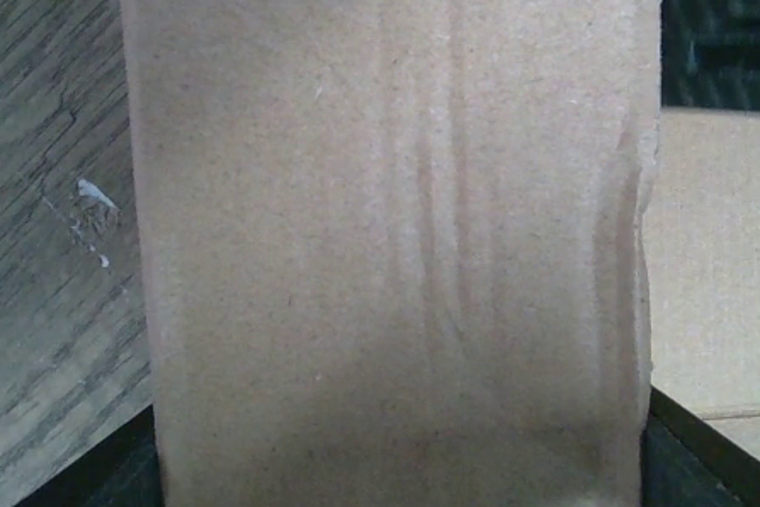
For the fingers to line up with the white fleck at pixel (85, 187), the hand should shift 8.4 centimeters to the left.
Along where the gripper points, the separation between its tips and the white fleck at pixel (85, 187) is 8.2 centimeters.
